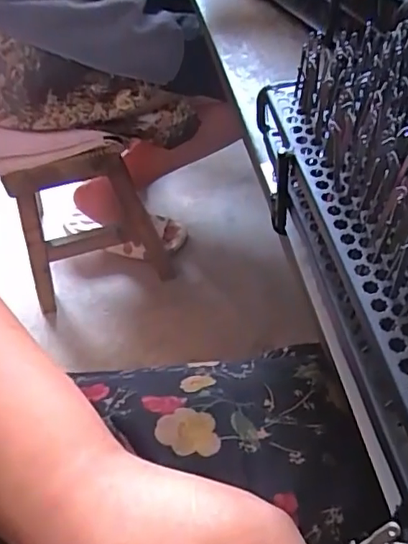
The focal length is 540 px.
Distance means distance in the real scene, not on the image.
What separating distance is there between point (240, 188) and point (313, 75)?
31.04 inches

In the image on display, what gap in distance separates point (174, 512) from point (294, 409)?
0.190 m

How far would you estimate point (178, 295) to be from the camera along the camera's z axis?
1.046 m

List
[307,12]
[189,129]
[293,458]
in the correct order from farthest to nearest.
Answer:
[189,129]
[307,12]
[293,458]

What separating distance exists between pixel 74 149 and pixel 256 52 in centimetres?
32.9

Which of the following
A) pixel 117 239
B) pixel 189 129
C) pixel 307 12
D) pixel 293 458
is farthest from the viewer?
pixel 117 239

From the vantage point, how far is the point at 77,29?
72.9 centimetres

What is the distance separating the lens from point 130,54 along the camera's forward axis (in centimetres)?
76.9

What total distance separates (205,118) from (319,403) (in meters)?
0.587

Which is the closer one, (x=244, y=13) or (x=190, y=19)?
(x=244, y=13)

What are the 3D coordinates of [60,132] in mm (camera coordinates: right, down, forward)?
(-201, -197, 777)

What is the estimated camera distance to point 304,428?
1.146 ft

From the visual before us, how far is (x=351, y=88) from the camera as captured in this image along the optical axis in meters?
0.327

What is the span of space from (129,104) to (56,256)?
12.33 inches

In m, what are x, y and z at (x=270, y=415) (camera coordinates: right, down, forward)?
(0.044, 0.095, 0.356)

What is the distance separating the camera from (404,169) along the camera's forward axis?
27.8 centimetres

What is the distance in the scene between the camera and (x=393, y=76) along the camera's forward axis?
0.327 meters

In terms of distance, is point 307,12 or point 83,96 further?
point 83,96

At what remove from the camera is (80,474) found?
0.642ft

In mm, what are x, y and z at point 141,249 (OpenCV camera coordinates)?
(-120, -44, 1052)

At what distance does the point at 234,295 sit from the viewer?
3.356 feet

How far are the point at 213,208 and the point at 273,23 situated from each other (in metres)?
0.569

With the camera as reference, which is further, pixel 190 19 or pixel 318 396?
pixel 190 19
